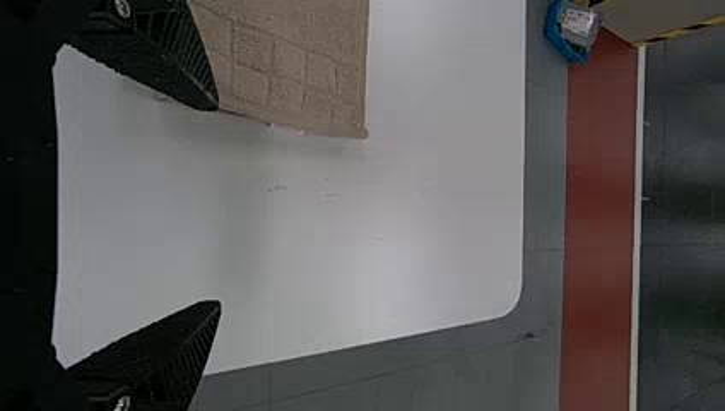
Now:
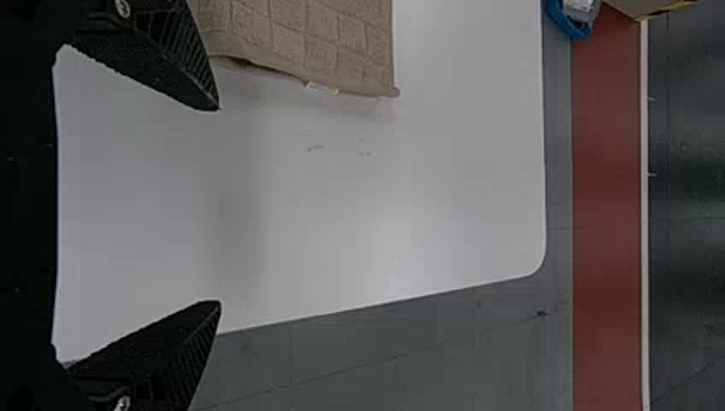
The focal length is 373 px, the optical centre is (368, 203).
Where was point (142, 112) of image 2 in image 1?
[89, 154]
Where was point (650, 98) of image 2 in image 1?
[646, 123]
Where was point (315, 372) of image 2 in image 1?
[295, 389]
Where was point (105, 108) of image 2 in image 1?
hidden
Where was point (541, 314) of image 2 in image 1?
[528, 336]
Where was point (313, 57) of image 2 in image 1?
[277, 98]
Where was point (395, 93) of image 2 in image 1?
[364, 135]
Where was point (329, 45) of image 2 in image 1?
[295, 85]
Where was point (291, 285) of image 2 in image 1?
[244, 331]
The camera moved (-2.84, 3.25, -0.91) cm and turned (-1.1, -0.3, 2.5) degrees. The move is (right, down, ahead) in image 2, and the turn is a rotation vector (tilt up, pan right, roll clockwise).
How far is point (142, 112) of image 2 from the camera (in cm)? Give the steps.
Match in image 1: (89, 154)
Lens distortion: small
With the camera's turn undone = (89, 154) rotated by (1.1, 0.3, -2.5) degrees = (89, 159)
Disparity in x = 89 - 142 = -53 px
Pixels from centre = 89 - 368 = -279 px
Depth = (focal length × move right - pixels from centre × move ahead) / disparity = (373 × (-2.84) - (-279) × (-0.91)) / (-53) = (-1059.32 - 253.89) / (-53) = -1313.21 / (-53) = 24.8 cm
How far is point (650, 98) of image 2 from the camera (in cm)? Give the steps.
Match in image 1: (646, 123)
Lens distortion: small
With the camera's turn undone = (646, 123) rotated by (1.1, 0.3, -2.5) degrees = (646, 103)
Disparity in y = 103 - 98 = 5 px, too small to triangulate
Depth by eye ≈ 254.7 cm
